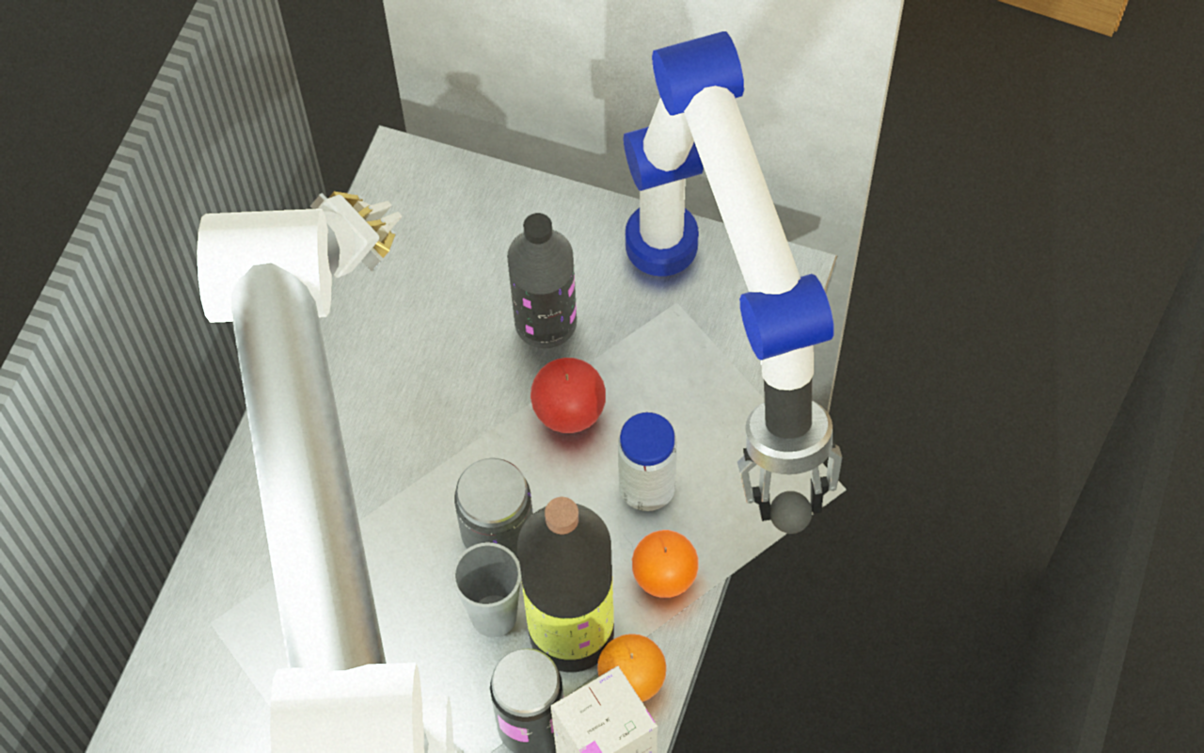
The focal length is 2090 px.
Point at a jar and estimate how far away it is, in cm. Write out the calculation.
Pixel: (492, 504)
Edges: (486, 542), (501, 460)
Size in pixels = √((501 - 486)² + (542 - 460)²) = 83 px
True size ≈ 8.5 cm
Distance from the camera = focal length × true size / size in pixels = 2090 × 8.5 / 83 = 214.0 cm
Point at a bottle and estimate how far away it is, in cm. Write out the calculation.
Pixel: (567, 584)
Edges: (522, 587), (611, 582)
Size in pixels = √((611 - 522)² + (587 - 582)²) = 89 px
True size ≈ 8.4 cm
Distance from the camera = focal length × true size / size in pixels = 2090 × 8.4 / 89 = 197.3 cm
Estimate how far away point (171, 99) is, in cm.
210.5
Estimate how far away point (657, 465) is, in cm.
211.8
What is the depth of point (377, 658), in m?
1.641
